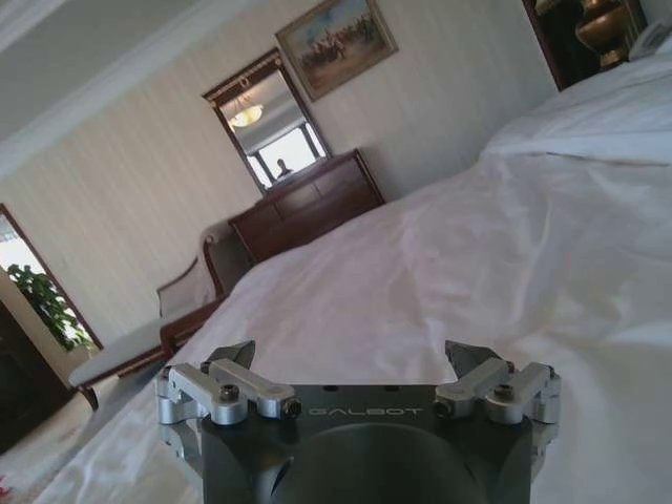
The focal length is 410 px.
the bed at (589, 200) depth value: 0.60 m
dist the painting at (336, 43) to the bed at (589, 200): 3.13 m
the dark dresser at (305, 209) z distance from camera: 3.16 m
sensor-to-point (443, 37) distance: 3.17 m
